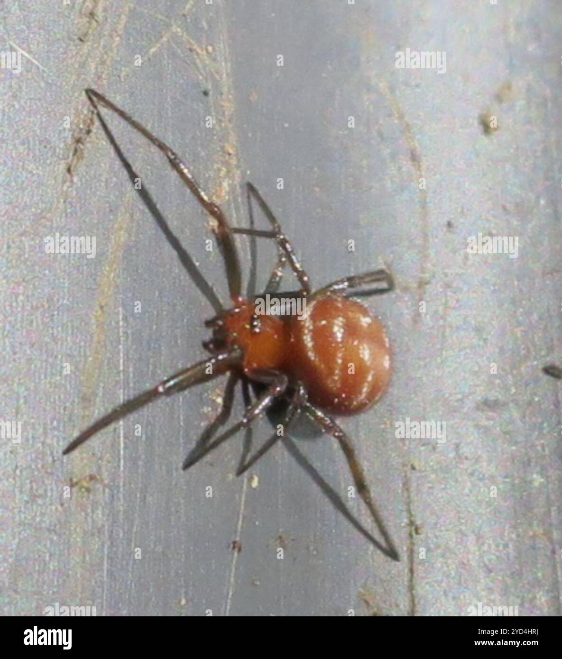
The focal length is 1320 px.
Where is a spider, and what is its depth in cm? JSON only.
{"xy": [274, 343], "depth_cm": 3.6}
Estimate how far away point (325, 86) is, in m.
0.04
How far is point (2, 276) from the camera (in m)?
0.03
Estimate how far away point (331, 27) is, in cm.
4.0
